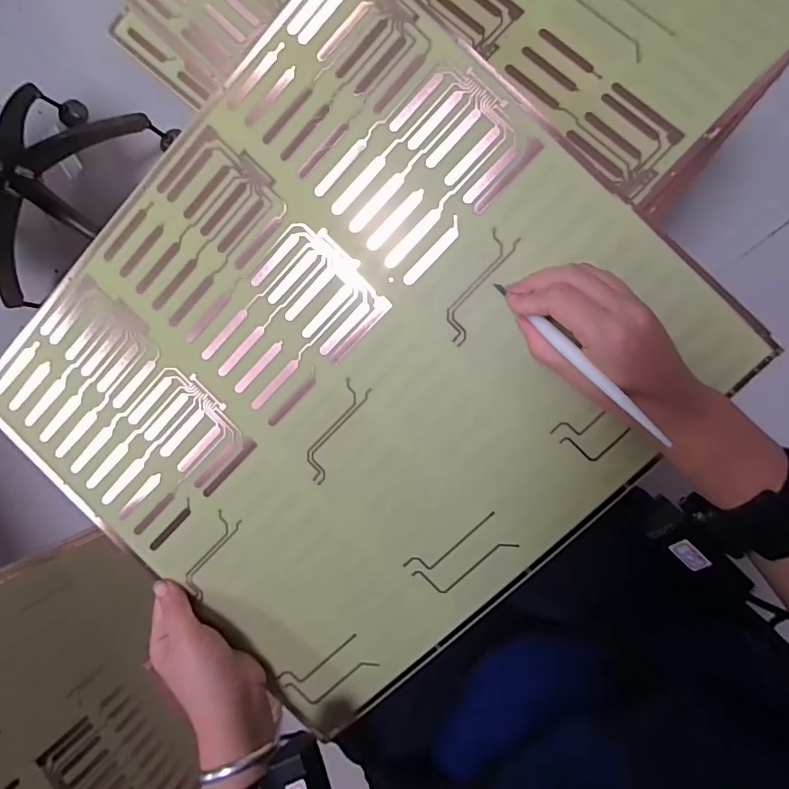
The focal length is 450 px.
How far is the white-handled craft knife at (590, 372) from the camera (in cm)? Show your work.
Opposite edges: (530, 315), (671, 447)
Real span parallel to the image plane ~ 12.5 cm
Span in pixels = sqrt((671 - 530)**2 + (447 - 315)**2) = 193 px
Distance from the camera = focal length * real span / span in pixels = 450 * 12.5 / 193 = 29.1 cm
